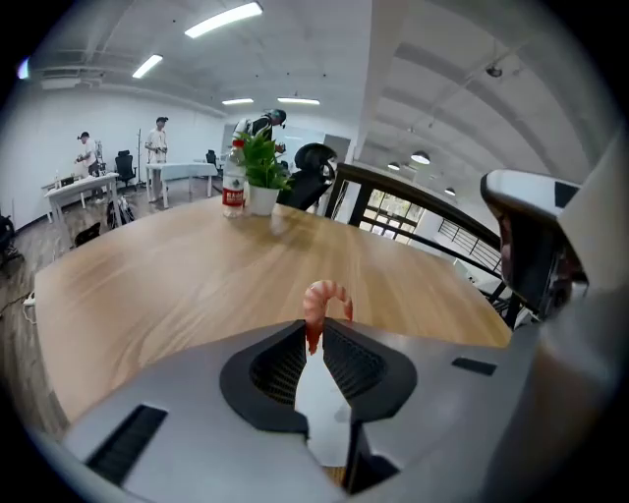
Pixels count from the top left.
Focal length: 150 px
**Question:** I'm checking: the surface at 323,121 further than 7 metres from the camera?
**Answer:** no

